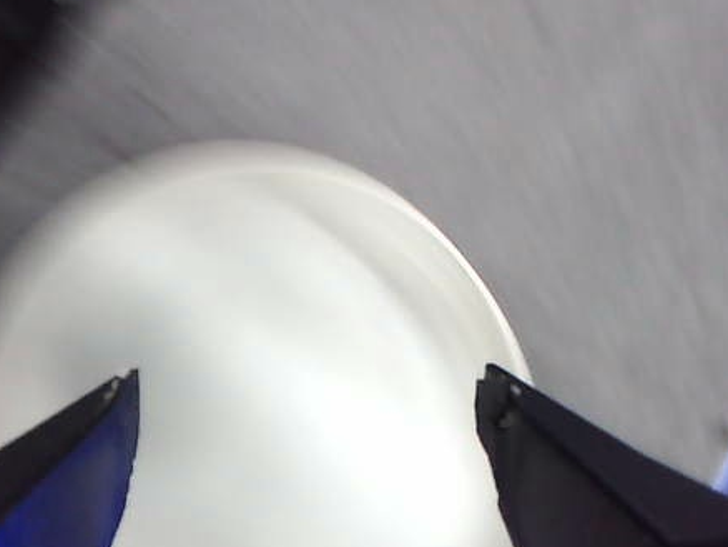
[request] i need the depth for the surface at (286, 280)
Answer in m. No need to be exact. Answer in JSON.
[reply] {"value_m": 0.29}
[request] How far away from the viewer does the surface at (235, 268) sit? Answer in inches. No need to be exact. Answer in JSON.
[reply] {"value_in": 11}
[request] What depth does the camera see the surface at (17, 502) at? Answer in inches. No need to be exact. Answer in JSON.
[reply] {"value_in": 3}
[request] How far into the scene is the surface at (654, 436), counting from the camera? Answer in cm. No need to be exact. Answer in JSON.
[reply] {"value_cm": 27}
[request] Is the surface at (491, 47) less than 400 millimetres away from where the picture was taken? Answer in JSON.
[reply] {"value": true}
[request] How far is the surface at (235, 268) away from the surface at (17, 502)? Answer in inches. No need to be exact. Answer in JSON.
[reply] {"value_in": 8}
